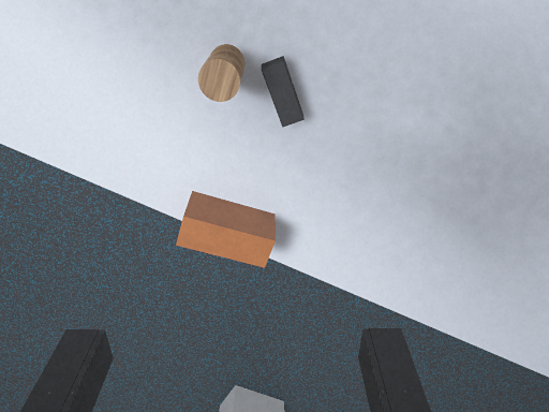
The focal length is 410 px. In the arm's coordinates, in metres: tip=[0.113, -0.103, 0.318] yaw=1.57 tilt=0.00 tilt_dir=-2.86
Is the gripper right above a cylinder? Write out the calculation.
Cylinder: pixel (222, 73)
Spot straight below the gripper: (260, 79)
Error right in the image ≈ -0.027 m
Error up in the image ≈ 0.021 m
Image right, in the arm's axes = (cos(yaw), sin(yaw)) = (cos(1.57), sin(1.57)) = (0.001, 1.000)
Image up, in the arm's axes = (-sin(yaw), cos(yaw)) = (-1.000, 0.001)
Move = error right * image right + error up * image up = -0.027 * (0.001, 1.000) + 0.021 * (-1.000, 0.001) = (-0.021, -0.027) m
Target = tip + move = (0.113, -0.103) + (-0.021, -0.027) = (0.092, -0.130) m
Length of the move = sqrt((-0.021)^2 + (-0.027)^2) = 0.034 m
Lined up (within 0.02 m)? 0.034 >= 0.02, so no
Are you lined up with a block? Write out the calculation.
Block: pixel (282, 91)
Spot straight below the gripper: (260, 79)
Error right in the image ≈ 0.021 m
Error up in the image ≈ -0.005 m
Image right, in the arm's axes = (cos(yaw), sin(yaw)) = (cos(1.57), sin(1.57)) = (0.001, 1.000)
Image up, in the arm's axes = (-sin(yaw), cos(yaw)) = (-1.000, 0.001)
Move = error right * image right + error up * image up = 0.021 * (0.001, 1.000) + (-0.005) * (-1.000, 0.001) = (0.005, 0.021) m
Target = tip + move = (0.113, -0.103) + (0.005, 0.021) = (0.118, -0.082) m
Length of the move = sqrt(0.005^2 + 0.021^2) = 0.022 m
Lined up (within 0.02 m)? 0.022 >= 0.02, so no
